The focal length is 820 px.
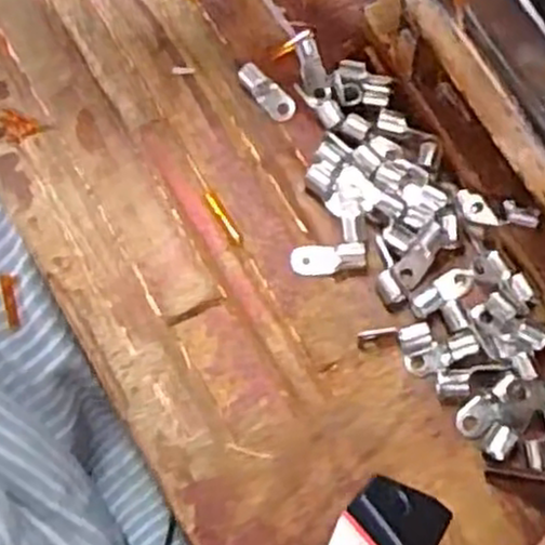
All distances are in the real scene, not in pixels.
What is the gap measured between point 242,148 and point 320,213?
5.0 cm

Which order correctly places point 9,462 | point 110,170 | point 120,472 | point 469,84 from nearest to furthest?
point 469,84 → point 110,170 → point 9,462 → point 120,472

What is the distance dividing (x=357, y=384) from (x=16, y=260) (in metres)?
0.239

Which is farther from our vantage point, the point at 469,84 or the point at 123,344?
the point at 123,344

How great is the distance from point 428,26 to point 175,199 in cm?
13.8

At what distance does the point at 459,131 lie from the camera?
1.196ft

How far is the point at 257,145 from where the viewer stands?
0.388 metres

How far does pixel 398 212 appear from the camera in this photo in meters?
0.361

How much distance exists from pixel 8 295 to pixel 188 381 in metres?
0.181

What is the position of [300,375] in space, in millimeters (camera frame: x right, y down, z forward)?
(12, 44, 351)

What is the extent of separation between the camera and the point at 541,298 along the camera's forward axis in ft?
1.147

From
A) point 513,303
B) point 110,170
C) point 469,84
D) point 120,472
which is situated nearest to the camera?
point 469,84

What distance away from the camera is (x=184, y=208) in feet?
1.243

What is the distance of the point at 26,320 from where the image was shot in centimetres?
48.6

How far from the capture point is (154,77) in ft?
1.319

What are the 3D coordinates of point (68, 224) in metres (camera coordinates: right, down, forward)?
(-0.093, -0.022, 0.381)

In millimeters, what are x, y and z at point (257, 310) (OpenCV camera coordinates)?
(-6, 17, 361)

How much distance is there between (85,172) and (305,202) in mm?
104

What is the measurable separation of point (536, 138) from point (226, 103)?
0.163 m

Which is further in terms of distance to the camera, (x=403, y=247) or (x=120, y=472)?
(x=120, y=472)

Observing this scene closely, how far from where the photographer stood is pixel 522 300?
0.344m

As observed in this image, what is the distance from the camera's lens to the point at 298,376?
0.351 metres

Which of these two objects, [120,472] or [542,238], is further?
[120,472]
